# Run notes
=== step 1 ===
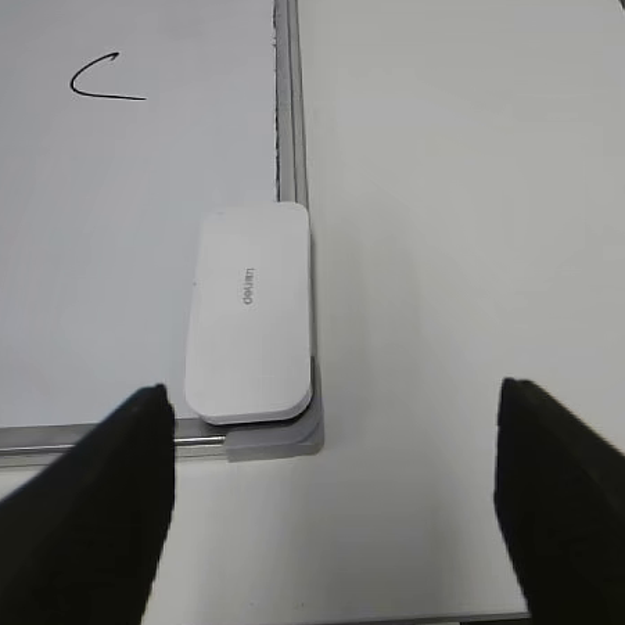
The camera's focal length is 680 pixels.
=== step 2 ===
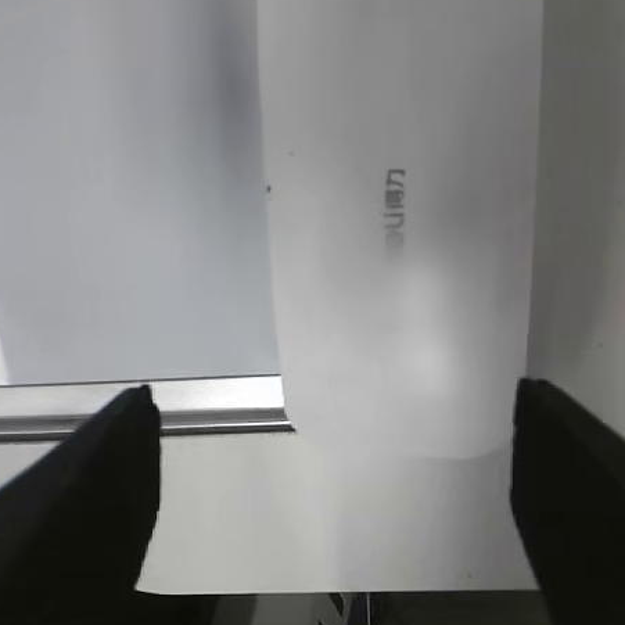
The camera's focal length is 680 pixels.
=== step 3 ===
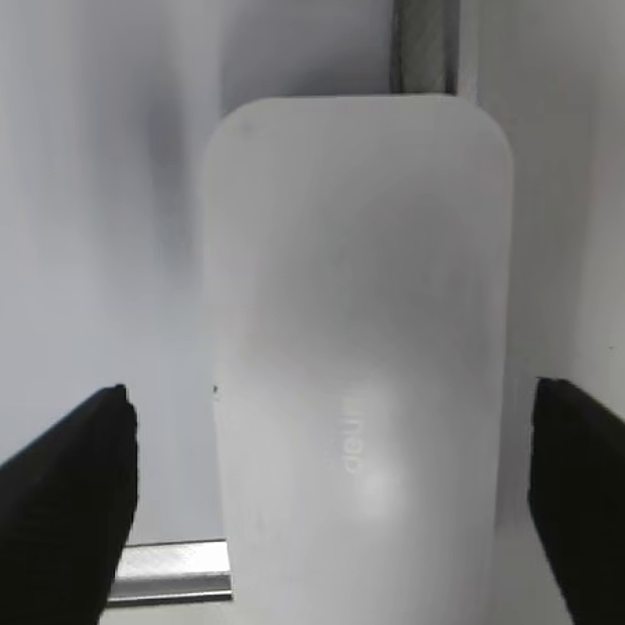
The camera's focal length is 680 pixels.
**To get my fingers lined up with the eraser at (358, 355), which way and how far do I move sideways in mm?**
6 millimetres right, more or less.

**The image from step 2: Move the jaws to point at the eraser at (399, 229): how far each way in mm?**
Approximately 16 millimetres right and 21 millimetres up.

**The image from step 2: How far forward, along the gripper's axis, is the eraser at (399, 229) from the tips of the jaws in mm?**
Close to 47 millimetres.

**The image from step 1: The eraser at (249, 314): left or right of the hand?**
Left for the eraser at (249, 314).

